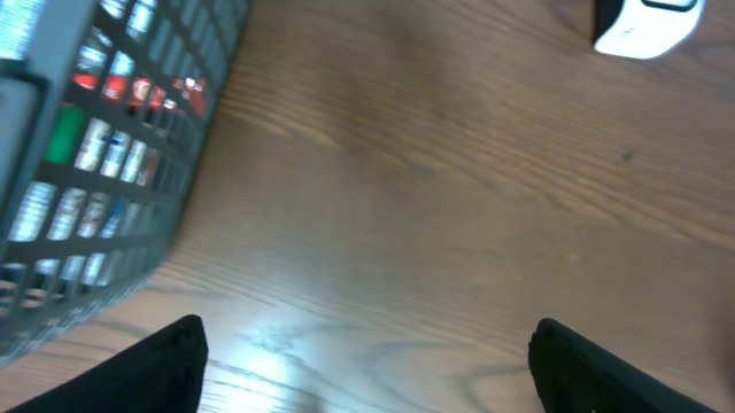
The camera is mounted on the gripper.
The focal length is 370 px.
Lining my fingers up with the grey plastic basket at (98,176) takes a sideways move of 14.0 cm to the left.
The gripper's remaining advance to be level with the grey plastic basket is 10.7 cm.
